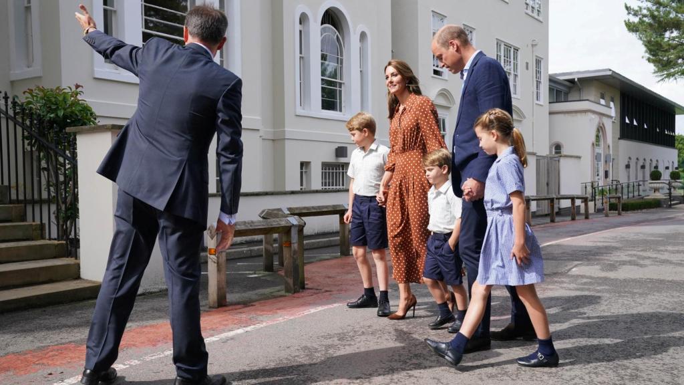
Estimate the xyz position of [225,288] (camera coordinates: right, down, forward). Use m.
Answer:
(-1.18, 0.97, 6.41)

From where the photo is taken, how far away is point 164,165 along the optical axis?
11.5 ft

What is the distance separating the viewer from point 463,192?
4.37 m

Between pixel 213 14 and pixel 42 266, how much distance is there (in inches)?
172

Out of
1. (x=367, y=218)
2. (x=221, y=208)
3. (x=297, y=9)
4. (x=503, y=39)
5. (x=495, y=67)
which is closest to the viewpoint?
(x=221, y=208)

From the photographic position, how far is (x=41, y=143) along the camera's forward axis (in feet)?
24.7

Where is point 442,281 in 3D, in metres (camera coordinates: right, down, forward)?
(0.79, 0.70, 5.02)

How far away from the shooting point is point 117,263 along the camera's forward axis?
3.61 metres

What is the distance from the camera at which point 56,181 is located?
7176mm

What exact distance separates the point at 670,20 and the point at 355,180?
2974 cm

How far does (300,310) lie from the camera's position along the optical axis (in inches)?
240

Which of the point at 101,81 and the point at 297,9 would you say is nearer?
the point at 101,81

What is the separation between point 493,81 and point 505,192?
815 millimetres

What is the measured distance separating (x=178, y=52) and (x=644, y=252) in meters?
9.13

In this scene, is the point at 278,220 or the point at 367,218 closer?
the point at 367,218

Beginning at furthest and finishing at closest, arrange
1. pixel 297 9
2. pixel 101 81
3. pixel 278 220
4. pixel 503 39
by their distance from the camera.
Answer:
1. pixel 503 39
2. pixel 297 9
3. pixel 101 81
4. pixel 278 220

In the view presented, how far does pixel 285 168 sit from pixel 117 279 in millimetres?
11380

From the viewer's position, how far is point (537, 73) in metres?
29.9

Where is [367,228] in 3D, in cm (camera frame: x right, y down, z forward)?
(23, 32, 570)

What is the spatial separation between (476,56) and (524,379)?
219 cm

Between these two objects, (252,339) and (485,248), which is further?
(252,339)

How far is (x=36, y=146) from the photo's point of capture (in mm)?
8008

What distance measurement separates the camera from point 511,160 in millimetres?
4000
